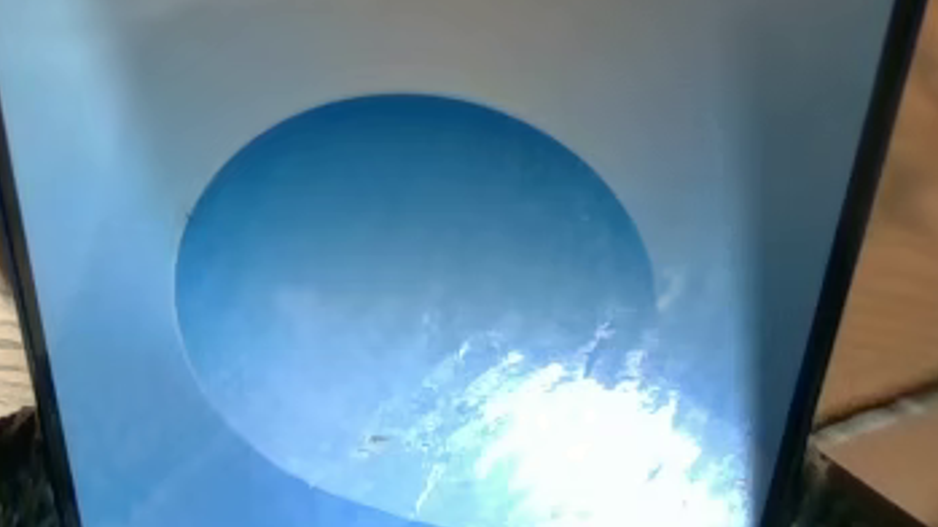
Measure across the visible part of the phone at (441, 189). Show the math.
Actual size ≈ 7.6 cm
Endpoints: (1, 189), (872, 189)
Size in the image = 872 - 1 = 871 px
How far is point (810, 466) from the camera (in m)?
0.089
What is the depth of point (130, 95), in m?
0.073
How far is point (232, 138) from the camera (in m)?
0.075
